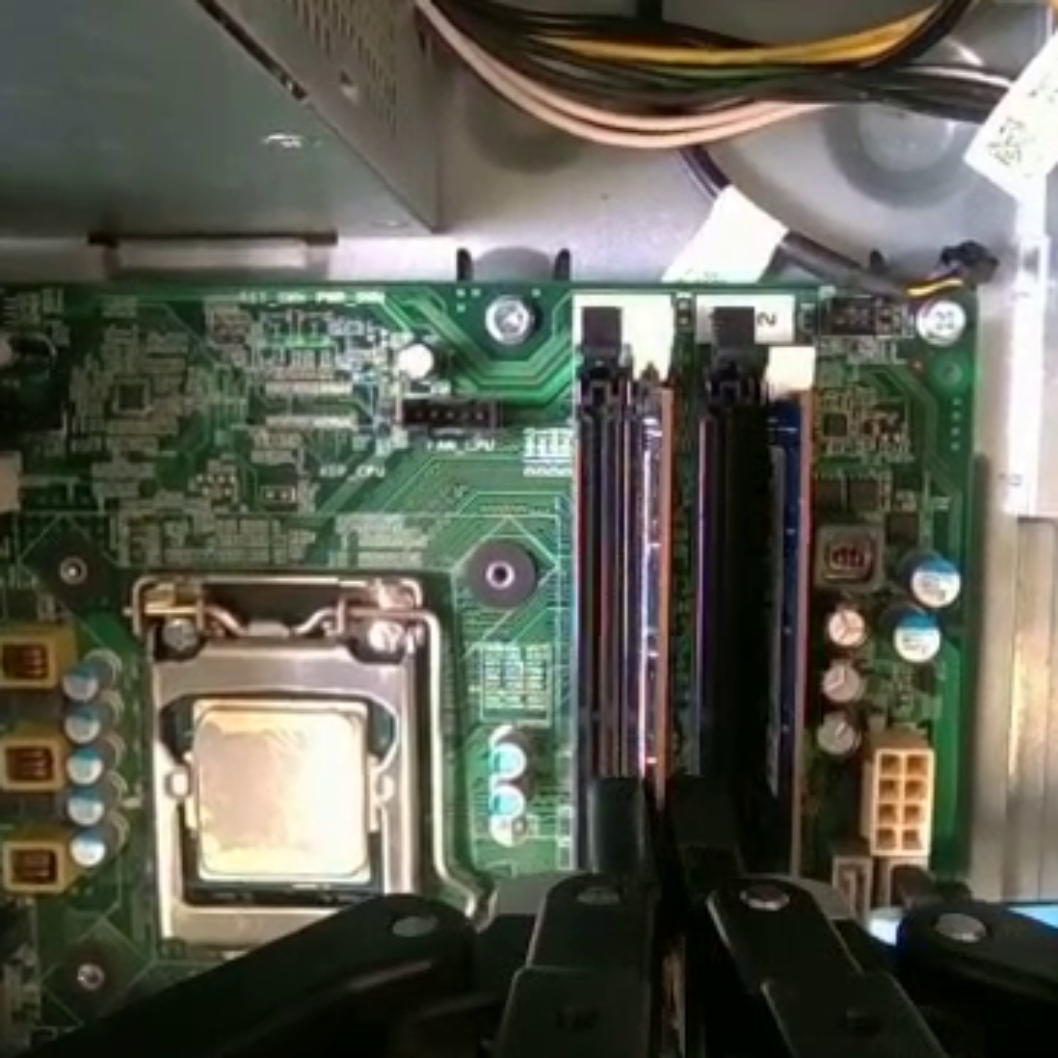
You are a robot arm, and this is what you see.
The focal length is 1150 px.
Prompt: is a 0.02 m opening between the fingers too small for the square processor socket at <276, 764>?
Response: yep

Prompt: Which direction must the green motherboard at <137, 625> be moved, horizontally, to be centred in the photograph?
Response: right

